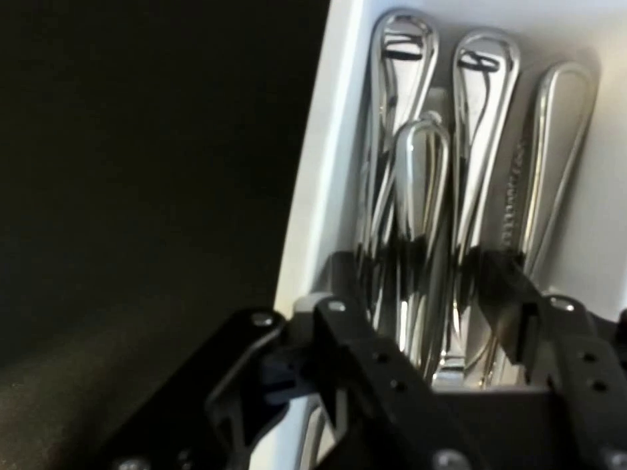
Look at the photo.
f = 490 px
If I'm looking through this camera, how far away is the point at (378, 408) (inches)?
Somewhere near 3.2 in.
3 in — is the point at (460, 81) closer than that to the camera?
No
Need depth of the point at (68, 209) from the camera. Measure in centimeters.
I'd estimate 18.9 cm.
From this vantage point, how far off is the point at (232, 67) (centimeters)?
It's roughly 18.0 cm from the lens.
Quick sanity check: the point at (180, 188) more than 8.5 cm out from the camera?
Yes
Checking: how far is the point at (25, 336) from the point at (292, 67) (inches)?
Approximately 5.7 in.
